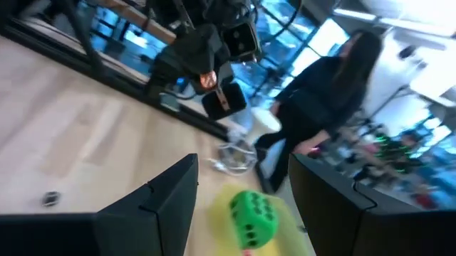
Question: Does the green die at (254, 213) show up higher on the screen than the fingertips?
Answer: no

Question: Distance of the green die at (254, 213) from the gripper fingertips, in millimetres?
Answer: 329

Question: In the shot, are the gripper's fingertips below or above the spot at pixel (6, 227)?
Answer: above

